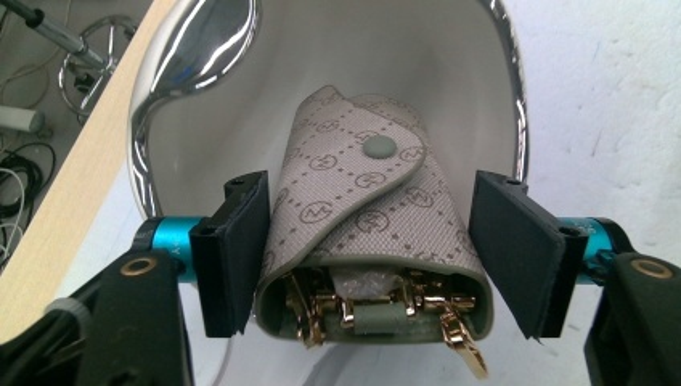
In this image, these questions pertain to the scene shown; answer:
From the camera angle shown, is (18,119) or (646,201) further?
(18,119)

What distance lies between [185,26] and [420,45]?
85 millimetres

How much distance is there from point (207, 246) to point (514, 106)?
10.3cm

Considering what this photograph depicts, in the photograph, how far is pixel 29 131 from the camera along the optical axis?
1.084 metres

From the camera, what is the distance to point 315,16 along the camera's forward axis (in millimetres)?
139

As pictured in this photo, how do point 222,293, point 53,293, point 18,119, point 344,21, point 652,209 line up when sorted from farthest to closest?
point 18,119, point 53,293, point 652,209, point 344,21, point 222,293

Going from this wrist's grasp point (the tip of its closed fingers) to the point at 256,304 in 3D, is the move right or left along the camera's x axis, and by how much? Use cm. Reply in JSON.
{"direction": "left", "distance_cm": 2.9}

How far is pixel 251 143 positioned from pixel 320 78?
0.041m

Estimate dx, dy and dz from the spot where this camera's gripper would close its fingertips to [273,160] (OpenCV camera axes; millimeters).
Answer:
(-38, -21, 33)

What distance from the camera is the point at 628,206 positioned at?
6.40 inches

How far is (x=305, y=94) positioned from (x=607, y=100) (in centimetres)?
15.4

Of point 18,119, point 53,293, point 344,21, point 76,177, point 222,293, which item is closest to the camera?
point 222,293

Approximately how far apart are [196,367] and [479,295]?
0.166 meters

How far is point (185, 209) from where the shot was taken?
0.106 m

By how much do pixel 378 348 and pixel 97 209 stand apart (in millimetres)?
207

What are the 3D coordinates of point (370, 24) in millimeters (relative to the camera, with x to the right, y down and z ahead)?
(12, -67, 138)

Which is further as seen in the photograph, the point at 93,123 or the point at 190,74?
the point at 93,123

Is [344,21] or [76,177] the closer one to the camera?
[344,21]

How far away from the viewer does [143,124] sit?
3.70 inches

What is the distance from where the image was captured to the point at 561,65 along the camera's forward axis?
0.186 metres

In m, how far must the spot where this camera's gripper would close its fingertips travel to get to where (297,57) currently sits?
0.077

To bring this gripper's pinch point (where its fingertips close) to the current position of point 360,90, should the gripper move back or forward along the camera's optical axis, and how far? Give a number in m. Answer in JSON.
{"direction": "forward", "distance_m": 0.031}

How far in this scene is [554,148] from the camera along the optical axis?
17.7cm

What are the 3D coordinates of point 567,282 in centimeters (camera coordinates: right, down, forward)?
(4.5, 1.8, 6.9)

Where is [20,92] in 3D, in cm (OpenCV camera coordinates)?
(-112.4, -35.3, 121.5)

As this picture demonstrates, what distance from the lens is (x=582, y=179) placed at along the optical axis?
0.170m

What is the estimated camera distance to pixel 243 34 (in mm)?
90
